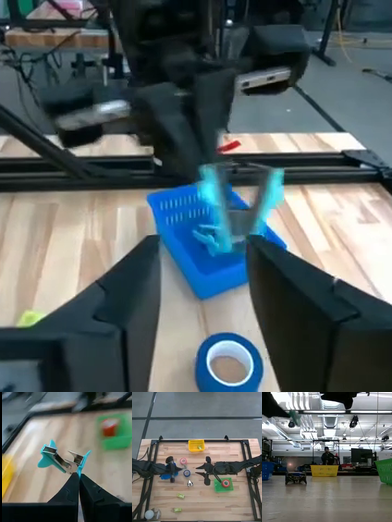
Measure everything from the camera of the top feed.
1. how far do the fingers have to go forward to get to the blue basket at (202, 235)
0.314 meters
